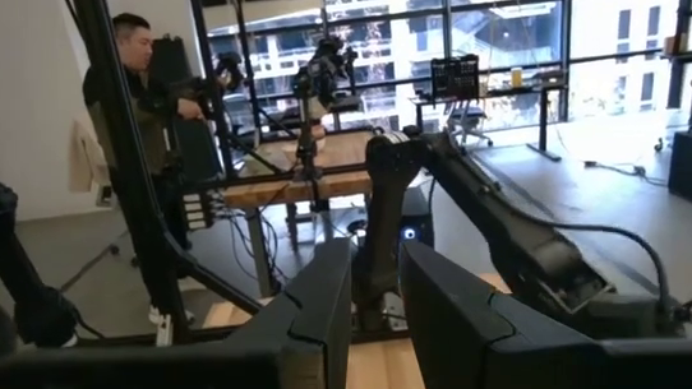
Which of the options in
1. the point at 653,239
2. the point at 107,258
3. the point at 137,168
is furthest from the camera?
the point at 107,258

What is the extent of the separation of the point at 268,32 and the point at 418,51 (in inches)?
71.42

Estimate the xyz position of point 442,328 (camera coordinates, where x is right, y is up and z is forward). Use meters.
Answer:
(0.018, -0.025, 0.079)

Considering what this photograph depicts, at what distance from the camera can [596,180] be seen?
3706 mm

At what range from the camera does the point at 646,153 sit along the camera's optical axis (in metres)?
4.009

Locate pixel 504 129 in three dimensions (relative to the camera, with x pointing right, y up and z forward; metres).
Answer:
(1.897, 0.780, 4.940)

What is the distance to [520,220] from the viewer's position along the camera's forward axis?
0.445 m

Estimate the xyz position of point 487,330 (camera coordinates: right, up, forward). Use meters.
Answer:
(0.021, -0.021, 0.063)

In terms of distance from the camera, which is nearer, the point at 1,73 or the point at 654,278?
the point at 654,278

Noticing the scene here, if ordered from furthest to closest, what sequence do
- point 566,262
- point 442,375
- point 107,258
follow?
1. point 107,258
2. point 566,262
3. point 442,375

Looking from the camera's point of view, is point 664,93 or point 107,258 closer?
point 107,258

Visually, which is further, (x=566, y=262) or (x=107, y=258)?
(x=107, y=258)

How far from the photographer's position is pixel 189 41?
452.1 cm

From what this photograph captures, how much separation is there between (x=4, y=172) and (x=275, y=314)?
17.329ft

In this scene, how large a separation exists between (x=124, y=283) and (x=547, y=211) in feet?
10.452

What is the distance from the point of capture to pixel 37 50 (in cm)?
368.5

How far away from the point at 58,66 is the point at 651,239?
16.261ft

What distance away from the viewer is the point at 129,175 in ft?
2.186

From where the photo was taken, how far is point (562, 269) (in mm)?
408

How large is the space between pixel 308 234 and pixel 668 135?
3.959m

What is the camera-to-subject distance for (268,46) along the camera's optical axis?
4.966 m

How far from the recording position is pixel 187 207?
1.878 meters

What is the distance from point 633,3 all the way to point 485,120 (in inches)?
81.78
